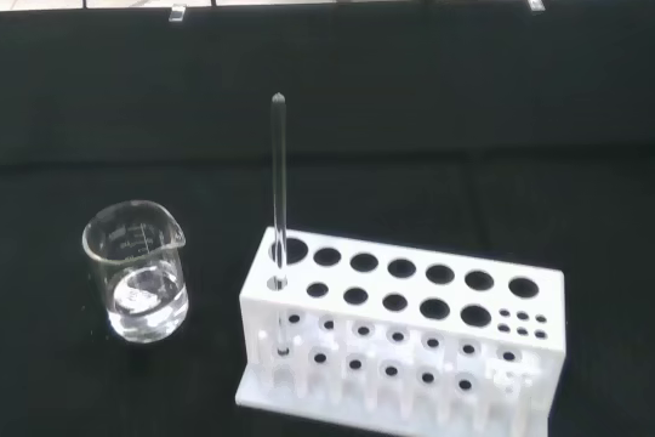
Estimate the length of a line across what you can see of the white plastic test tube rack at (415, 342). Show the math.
True size ≈ 22.5 cm
Edges: (243, 317), (562, 365)
Size in pixels = √((562 − 243)² + (365 − 317)²) = 323 px
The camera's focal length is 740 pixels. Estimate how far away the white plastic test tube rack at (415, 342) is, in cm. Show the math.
Depth = focal length × true size / size in pixels = 740 × 22.5 / 323 = 51.5 cm
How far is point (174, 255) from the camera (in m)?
0.582
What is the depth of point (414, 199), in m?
0.731
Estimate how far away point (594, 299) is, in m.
0.637
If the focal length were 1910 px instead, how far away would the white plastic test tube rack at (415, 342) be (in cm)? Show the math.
Depth = focal length × true size / size in pixels = 1910 × 22.5 / 323 = 133.0 cm
